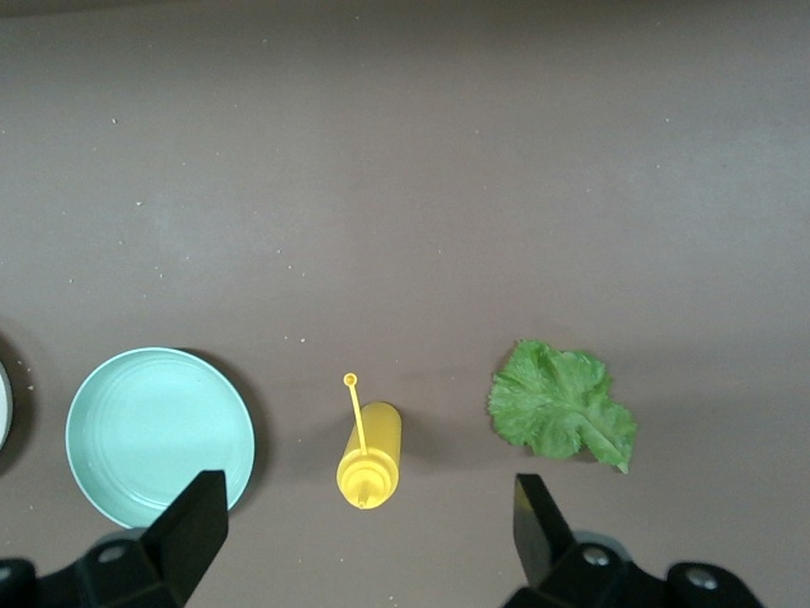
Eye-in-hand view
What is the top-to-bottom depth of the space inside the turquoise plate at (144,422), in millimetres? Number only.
20
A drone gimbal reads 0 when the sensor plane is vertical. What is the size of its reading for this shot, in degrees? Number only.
85
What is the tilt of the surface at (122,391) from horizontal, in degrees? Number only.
11
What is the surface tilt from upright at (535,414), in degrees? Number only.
82
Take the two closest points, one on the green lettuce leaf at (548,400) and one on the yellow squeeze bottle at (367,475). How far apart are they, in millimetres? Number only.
91
